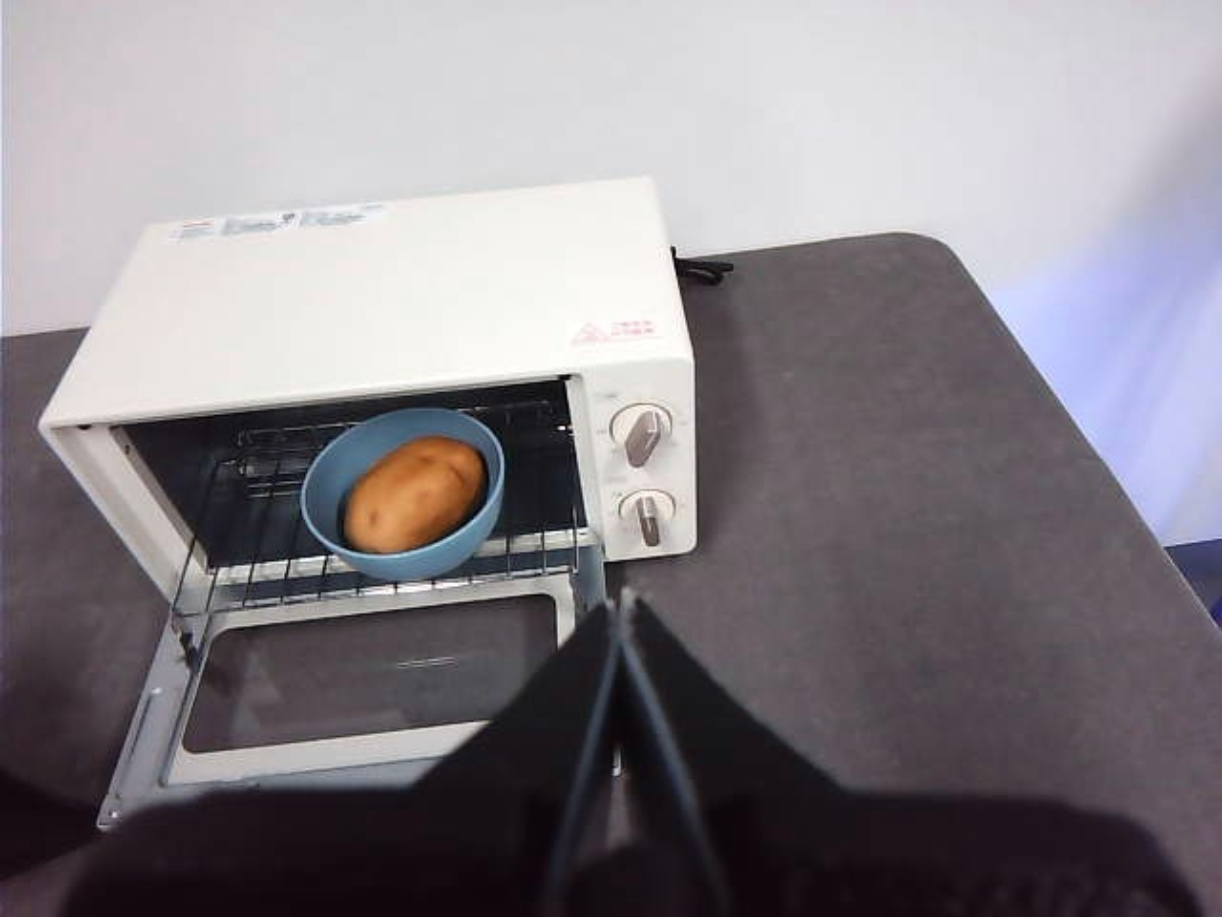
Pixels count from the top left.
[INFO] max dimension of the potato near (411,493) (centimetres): 9.1
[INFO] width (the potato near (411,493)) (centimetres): 5.9
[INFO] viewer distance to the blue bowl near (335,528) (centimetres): 51.6
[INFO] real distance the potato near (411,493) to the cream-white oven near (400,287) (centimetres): 13.1
